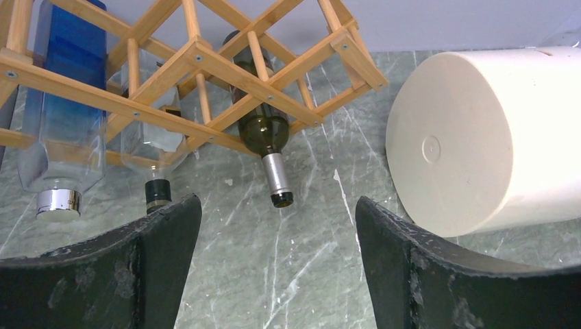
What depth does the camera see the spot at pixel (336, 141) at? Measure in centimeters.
around 53.5 centimeters
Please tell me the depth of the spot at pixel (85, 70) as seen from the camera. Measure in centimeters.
around 33.8 centimeters
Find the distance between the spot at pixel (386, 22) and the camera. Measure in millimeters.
around 604 millimeters
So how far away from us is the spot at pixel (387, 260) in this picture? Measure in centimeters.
around 10.1 centimeters
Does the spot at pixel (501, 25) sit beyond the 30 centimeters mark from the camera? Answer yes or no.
yes
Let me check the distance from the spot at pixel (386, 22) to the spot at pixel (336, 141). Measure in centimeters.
around 28.4 centimeters
